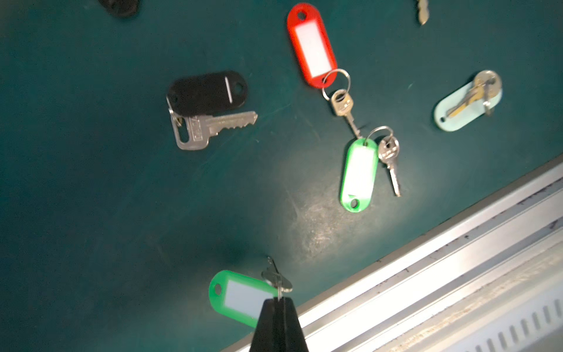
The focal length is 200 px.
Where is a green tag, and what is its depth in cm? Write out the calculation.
Pixel: (362, 158)
Edges: (352, 211), (366, 139)
Span in pixels = sqrt((366 - 352)^2 + (211 - 139)^2) = 73 px
True span: about 4.8 cm
Distance from the camera = focal length * true span / span in pixels = 200 * 4.8 / 73 = 13.2 cm
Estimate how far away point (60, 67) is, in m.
0.116
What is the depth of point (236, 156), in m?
0.131
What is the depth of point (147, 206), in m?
0.130
